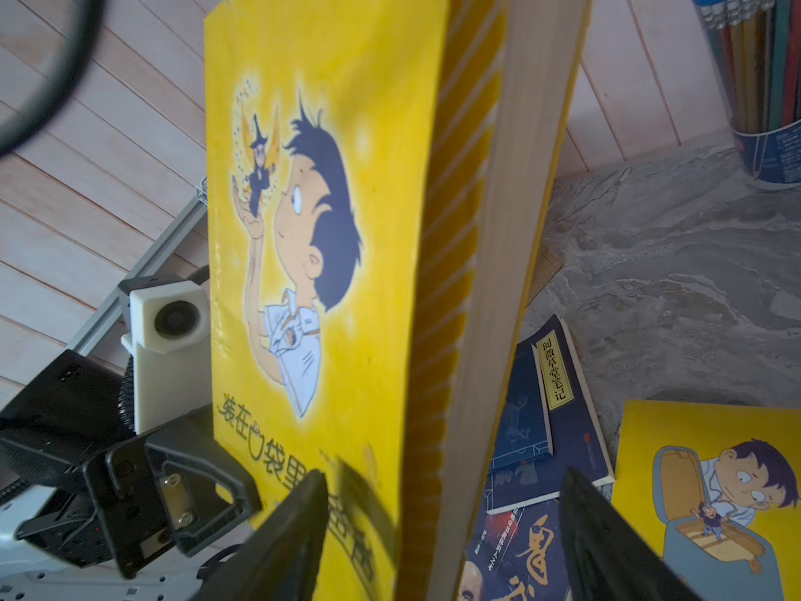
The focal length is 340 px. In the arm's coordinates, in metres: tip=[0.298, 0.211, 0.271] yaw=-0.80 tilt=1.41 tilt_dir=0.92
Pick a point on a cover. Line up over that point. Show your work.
Cover: pixel (763, 524)
Spot straight below the gripper: (448, 488)
Gap right in the picture ~ 0.052 m
Gap up in the picture ~ 0.041 m, after correcting for the viewing angle (in raw pixels, the point is below the landing spot)
Picture right, in the arm's axes = (cos(yaw), sin(yaw)) = (cos(-0.80), sin(-0.80)) = (0.697, -0.717)
Picture up, in the arm's axes = (-sin(yaw), cos(yaw)) = (0.717, 0.697)
Move = gap right * picture right + gap up * picture up = 0.052 * (0.697, -0.717) + 0.041 * (0.717, 0.697) = (0.066, -0.009) m
New position = tip + move = (0.298, 0.211) + (0.066, -0.009) = (0.364, 0.202) m
Length of the move = sqrt(0.066**2 + (-0.009)**2) = 0.067 m
Lined up already (within 0.02 m)? 0.067 >= 0.02, so no
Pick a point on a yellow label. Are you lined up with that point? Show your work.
Yellow label: pixel (559, 393)
Spot straight below the gripper: (448, 488)
Gap right in the picture ~ -0.051 m, after correcting for the viewing angle (in raw pixels, the point is right of the landing spot)
Gap up in the picture ~ 0.181 m
Picture right, in the arm's axes = (cos(yaw), sin(yaw)) = (cos(-0.80), sin(-0.80)) = (0.697, -0.717)
Picture up, in the arm's axes = (-sin(yaw), cos(yaw)) = (0.717, 0.697)
Move = gap right * picture right + gap up * picture up = -0.051 * (0.697, -0.717) + 0.181 * (0.717, 0.697) = (0.094, 0.163) m
New position = tip + move = (0.298, 0.211) + (0.094, 0.163) = (0.392, 0.374) m
Length of the move = sqrt(0.094**2 + 0.163**2) = 0.188 m
Lined up (within 0.02 m)? 0.188 >= 0.02, so no
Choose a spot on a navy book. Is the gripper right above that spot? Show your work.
Navy book: pixel (522, 485)
Spot straight below the gripper: (448, 488)
Gap right in the picture ~ -0.113 m, after correcting for the viewing angle (in raw pixels, the point is right of the landing spot)
Gap up in the picture ~ 0.109 m
Picture right, in the arm's axes = (cos(yaw), sin(yaw)) = (cos(-0.80), sin(-0.80)) = (0.697, -0.717)
Picture up, in the arm's axes = (-sin(yaw), cos(yaw)) = (0.717, 0.697)
Move = gap right * picture right + gap up * picture up = -0.113 * (0.697, -0.717) + 0.109 * (0.717, 0.697) = (-0.001, 0.157) m
New position = tip + move = (0.298, 0.211) + (-0.001, 0.157) = (0.297, 0.368) m
Length of the move = sqrt((-0.001)**2 + 0.157**2) = 0.157 m
Lined up (within 0.02 m)? 0.157 >= 0.02, so no
